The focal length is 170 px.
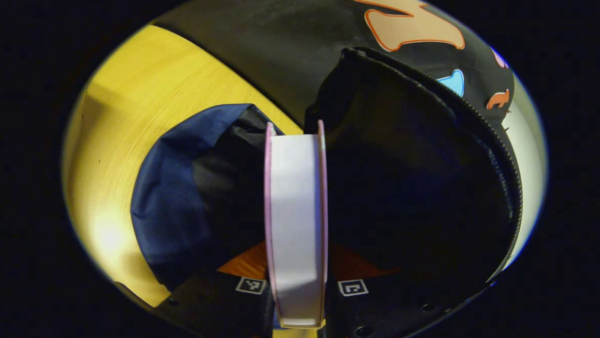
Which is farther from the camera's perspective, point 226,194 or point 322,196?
point 226,194

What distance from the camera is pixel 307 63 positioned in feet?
0.83

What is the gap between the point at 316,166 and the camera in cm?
10.7

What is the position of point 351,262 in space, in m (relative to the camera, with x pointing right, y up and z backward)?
(0.035, -0.072, -0.089)

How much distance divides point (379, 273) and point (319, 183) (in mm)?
77

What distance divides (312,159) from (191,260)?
15.1 centimetres

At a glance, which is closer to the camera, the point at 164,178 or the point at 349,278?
the point at 349,278

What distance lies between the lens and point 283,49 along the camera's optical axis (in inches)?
9.77

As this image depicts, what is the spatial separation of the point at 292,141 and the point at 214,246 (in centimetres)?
14.0

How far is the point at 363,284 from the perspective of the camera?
0.195ft

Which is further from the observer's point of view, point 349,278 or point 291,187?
point 291,187

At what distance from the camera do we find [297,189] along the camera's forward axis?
0.10 metres

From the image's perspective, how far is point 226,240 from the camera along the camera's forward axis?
0.477ft

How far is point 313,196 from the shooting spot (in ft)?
0.34

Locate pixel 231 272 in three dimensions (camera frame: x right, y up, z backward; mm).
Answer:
(-44, -74, -76)

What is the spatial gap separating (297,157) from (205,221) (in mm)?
122

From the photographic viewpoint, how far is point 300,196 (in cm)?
10.4
